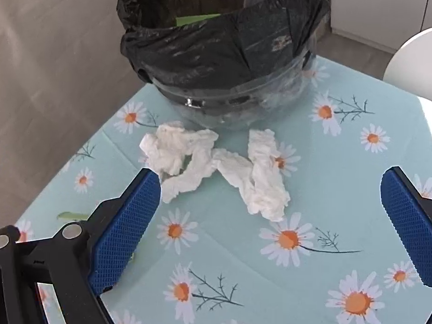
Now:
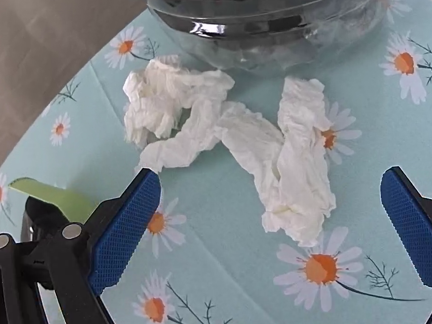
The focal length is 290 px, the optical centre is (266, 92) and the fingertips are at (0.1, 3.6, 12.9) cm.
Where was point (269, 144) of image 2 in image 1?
[245, 168]
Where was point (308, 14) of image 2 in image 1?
[260, 91]
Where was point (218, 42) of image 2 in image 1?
[205, 111]
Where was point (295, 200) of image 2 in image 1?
[265, 194]
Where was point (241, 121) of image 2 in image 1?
[226, 158]
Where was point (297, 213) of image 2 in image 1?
[268, 201]
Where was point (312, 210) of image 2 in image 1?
[276, 199]
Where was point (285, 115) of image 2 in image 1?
[252, 150]
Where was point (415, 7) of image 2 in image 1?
[332, 73]
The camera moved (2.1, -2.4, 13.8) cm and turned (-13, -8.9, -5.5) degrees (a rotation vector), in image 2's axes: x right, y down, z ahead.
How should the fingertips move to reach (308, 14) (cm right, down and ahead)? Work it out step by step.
Same point in image 1: (260, 91)
Lens distortion: too large to triangulate
Depth ≈ 16.3 cm
Right of the camera = (x − centre x) × depth / focal length = (308 − 266) × 16.3 / 290 = 2.4 cm
Down from the camera = (y − centre y) × depth / focal length = (14 − 92) × 16.3 / 290 = -4.4 cm
Offset = (right, down, depth) − fingertips = (2.4, -4.4, 16.3) − (0.1, 3.6, 12.9) = (2.3, -8.0, 3.4) cm
Between the fingers? no
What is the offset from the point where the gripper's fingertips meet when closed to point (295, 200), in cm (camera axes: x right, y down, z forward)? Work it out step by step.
Same point in image 1: (265, 194)
Lens distortion: small
Without the rotation = (265, 194) rotated by (13, 8.9, 5.5) degrees = (303, 127)
Shift in y = 127 − 200 = -73 px
Pixels from centre = 127 − 92 = 35 px
Depth = (focal length × move down − pixels from centre × move ahead) / shift = (290 × (-2.4) − 35 × 13.8) / (-73) = (-696 − 483) / (-73) = -1179 / (-73) = 16.2 cm
Right of the camera ≈ 1.7 cm
Down from the camera ≈ 6.4 cm
Offset = (right, down, depth) − fingertips = (1.7, 6.4, 16.2) − (0.1, 3.6, 12.9) = (1.6, 2.8, 3.3) cm
Between the fingers? no
